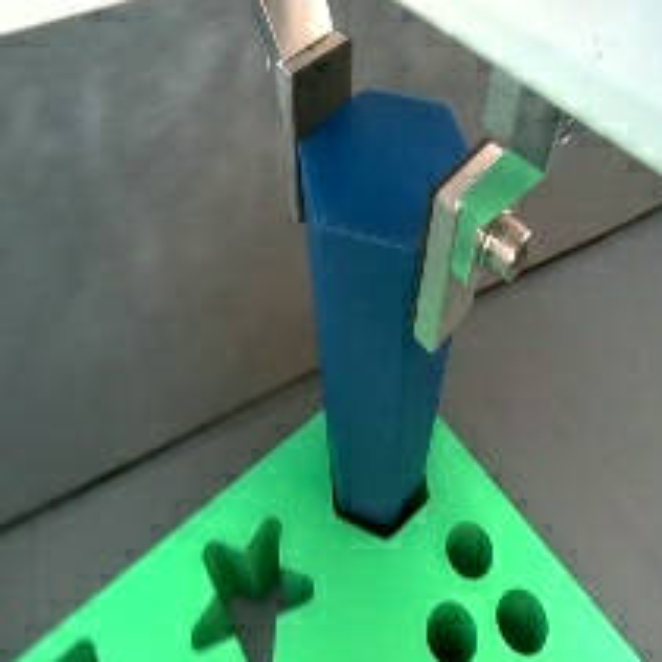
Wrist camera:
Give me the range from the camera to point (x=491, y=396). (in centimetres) 33.5
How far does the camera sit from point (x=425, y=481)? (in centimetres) 25.0
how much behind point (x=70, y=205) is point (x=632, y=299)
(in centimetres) 7.0
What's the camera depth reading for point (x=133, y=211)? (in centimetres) 31.4
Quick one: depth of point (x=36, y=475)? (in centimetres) 30.5
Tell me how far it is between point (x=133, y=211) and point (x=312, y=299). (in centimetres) 12.3
